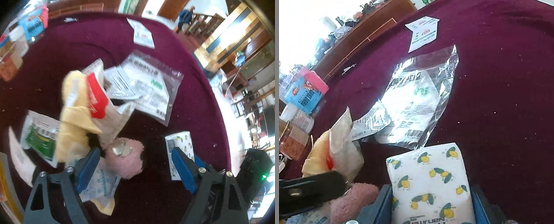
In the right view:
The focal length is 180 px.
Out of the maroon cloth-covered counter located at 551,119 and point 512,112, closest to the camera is the maroon cloth-covered counter located at 551,119.
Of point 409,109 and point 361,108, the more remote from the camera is point 361,108.
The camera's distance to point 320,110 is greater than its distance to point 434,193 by 42.6cm.
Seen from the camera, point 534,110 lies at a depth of 12.6cm.
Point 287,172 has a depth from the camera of 43.1cm.
